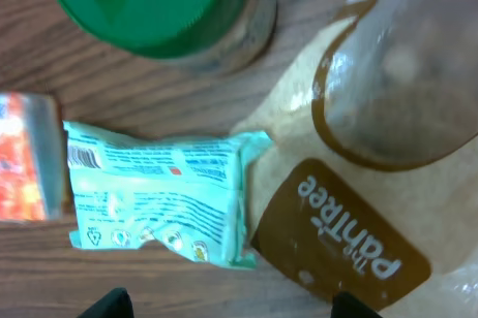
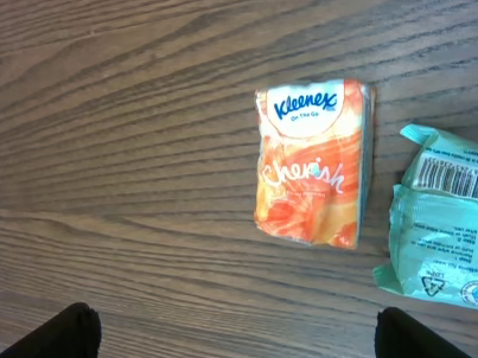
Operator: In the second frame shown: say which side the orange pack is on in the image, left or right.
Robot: right
